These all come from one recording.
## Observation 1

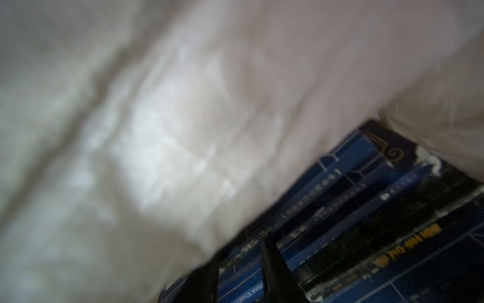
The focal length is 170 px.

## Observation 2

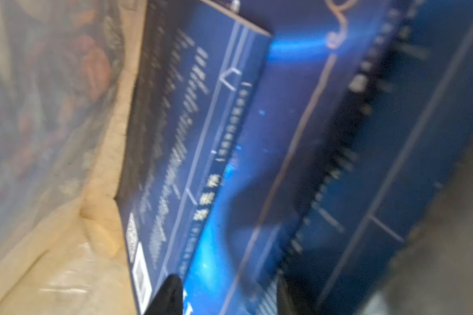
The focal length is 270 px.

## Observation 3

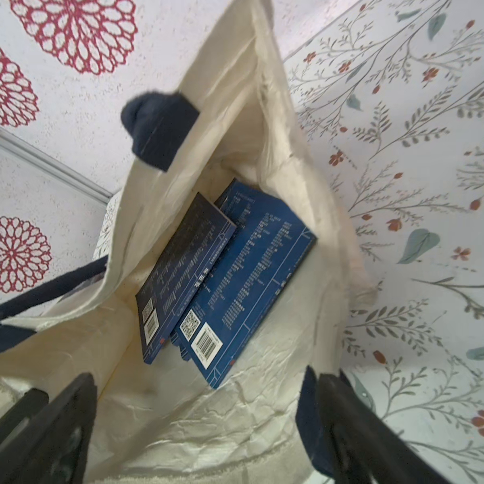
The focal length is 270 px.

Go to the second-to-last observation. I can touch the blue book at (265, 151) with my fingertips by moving 1.2 cm to the right, 4.2 cm up and 1.8 cm forward.
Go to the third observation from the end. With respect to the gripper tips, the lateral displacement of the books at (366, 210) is 7.4 cm to the right.
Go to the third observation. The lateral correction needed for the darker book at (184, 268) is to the left.
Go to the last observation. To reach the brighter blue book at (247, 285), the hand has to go right.
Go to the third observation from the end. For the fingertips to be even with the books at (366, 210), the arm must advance 1.1 cm.
